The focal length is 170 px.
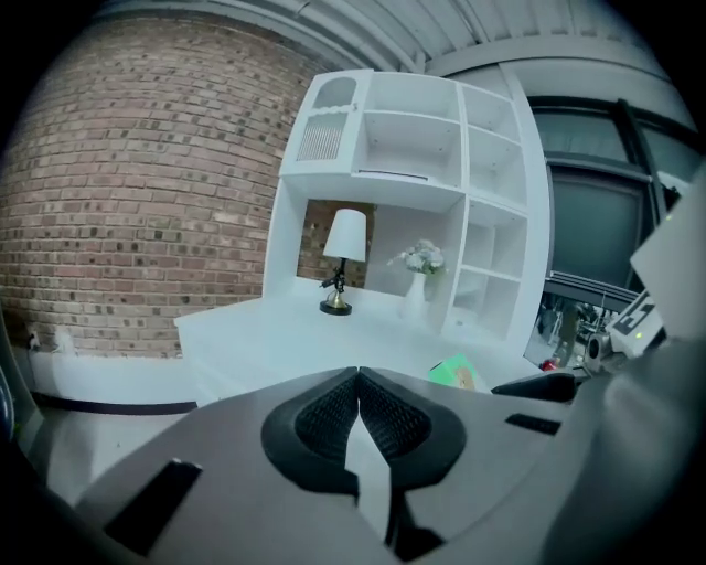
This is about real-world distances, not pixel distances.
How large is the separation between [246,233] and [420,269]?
0.83 metres

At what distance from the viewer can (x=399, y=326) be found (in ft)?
1.95

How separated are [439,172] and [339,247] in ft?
2.05

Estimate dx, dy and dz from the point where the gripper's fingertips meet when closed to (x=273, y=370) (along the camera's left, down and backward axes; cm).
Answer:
(15.5, 10.0, -14.9)

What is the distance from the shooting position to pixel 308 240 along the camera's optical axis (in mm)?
968

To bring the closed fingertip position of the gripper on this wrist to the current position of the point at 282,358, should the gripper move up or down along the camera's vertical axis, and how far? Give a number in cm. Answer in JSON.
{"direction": "down", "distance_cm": 9.4}

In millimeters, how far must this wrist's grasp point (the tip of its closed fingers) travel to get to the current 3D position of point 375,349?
314

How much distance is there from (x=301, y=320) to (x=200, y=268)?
615 millimetres

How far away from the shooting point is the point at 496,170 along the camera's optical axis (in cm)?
59.5

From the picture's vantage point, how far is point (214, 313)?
0.40 metres

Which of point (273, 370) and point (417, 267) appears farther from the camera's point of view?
point (417, 267)

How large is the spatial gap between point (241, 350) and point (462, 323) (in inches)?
31.43

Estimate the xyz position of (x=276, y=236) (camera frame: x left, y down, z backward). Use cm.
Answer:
(32.5, -19.2, -63.1)

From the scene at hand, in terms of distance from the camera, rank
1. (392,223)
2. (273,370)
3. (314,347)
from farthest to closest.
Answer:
(392,223) → (314,347) → (273,370)

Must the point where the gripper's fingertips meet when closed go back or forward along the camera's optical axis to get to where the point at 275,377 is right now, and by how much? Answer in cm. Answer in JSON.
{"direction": "forward", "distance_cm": 13.2}

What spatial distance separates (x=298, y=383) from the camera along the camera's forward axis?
3.23 inches

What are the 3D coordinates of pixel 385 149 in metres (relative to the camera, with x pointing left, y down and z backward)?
(-0.146, -0.673, -0.702)

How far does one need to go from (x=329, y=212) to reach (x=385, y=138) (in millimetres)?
543

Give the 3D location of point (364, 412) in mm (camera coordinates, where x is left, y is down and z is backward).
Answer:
(-5, 84, -94)

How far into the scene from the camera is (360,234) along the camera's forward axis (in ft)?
1.89

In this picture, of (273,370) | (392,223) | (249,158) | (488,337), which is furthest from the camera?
(392,223)

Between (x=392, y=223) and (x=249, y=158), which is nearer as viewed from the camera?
(x=249, y=158)

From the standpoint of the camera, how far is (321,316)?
1.875 feet

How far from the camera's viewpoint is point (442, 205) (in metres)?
0.62

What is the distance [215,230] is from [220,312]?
484 millimetres

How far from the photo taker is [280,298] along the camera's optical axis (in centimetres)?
67.8

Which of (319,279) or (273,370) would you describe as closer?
(273,370)
